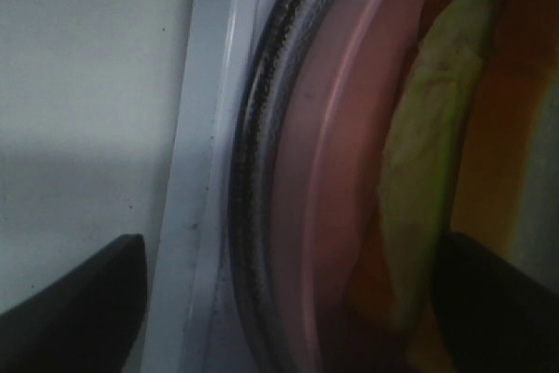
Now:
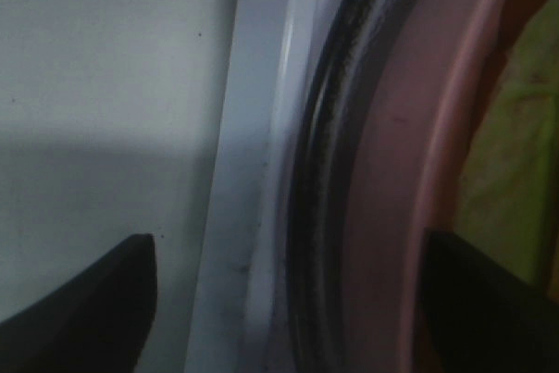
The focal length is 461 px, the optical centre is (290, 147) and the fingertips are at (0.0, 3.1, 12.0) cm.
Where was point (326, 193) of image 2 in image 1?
[262, 163]
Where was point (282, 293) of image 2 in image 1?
[226, 249]
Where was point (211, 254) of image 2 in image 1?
[169, 217]
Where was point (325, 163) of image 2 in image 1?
[261, 136]
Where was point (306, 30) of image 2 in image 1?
[247, 24]
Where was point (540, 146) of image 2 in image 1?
[444, 124]
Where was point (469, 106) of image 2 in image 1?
[390, 90]
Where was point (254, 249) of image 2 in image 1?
[203, 209]
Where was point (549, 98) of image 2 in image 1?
[452, 83]
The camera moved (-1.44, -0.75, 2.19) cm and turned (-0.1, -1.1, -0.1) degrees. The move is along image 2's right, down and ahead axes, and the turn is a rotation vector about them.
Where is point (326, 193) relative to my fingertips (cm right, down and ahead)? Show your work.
Match in image 1: (262, 163)
Lens distortion: small
Corrected for the turn = (262, 163) rotated by (0.1, 1.1, 0.1) degrees = (271, 162)
Parallax in x = 271 - 326 = -55 px
Pixels from centre = 271 - 290 = -19 px
Depth = (focal length * move right - pixels from centre * move ahead) / parallax = (461 * (-1.44) - (-19) * 2.19) / (-55) = (-663.84 - (-41.61)) / (-55) = -622.23 / (-55) = 11.3 cm
Right of the camera = (x - centre x) * depth / focal length = (326 - 290) * 11.3 / 461 = 0.9 cm
Down from the camera = (y - centre y) * depth / focal length = (193 - 147) * 11.3 / 461 = 1.1 cm
Offset = (right, down, depth) - fingertips = (0.9, 1.1, 11.3) - (0.0, 3.1, 12.0) = (0.9, -2.0, -0.7) cm
Between the fingers? no
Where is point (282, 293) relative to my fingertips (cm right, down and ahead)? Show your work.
Match in image 1: (226, 249)
Lens distortion: small
Corrected for the turn = (226, 249) rotated by (0.1, 1.1, 0.1) degrees = (235, 248)
Parallax in x = 235 - 282 = -47 px
Pixels from centre = 235 - 290 = -55 px
Depth = (focal length * move right - pixels from centre * move ahead) / parallax = (461 * (-1.44) - (-55) * 2.19) / (-47) = (-663.84 - (-120.45)) / (-47) = -543.39 / (-47) = 11.6 cm
Right of the camera = (x - centre x) * depth / focal length = (282 - 290) * 11.6 / 461 = -0.2 cm
Down from the camera = (y - centre y) * depth / focal length = (293 - 147) * 11.6 / 461 = 3.7 cm
Offset = (right, down, depth) - fingertips = (-0.2, 3.7, 11.6) - (0.0, 3.1, 12.0) = (-0.2, 0.6, -0.4) cm
Between the fingers? yes
